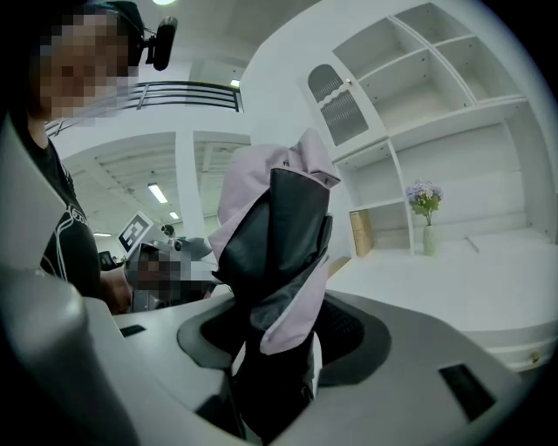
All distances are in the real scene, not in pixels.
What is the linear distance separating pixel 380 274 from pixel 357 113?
2.319 feet

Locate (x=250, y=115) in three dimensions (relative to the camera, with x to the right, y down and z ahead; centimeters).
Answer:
(-43.9, -162.6, 162.8)

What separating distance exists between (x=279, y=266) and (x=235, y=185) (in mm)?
67

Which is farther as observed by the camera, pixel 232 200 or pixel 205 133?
pixel 205 133

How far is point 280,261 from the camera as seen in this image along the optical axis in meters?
0.073

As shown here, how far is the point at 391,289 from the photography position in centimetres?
31.0

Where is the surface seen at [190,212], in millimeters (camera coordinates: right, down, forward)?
(-946, -118, 1235)

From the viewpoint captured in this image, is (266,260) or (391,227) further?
(391,227)

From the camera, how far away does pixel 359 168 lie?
722 mm

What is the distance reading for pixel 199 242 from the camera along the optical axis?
65.0cm

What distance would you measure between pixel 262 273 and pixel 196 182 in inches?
62.89

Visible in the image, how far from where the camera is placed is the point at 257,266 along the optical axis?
0.074 m

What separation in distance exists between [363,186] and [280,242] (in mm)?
876

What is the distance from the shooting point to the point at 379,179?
641mm

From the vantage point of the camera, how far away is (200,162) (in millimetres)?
2116

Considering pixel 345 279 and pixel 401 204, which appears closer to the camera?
pixel 345 279

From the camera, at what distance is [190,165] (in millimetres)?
1265

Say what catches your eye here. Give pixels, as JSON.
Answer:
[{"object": "folded pink-and-black umbrella", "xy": [272, 234]}]
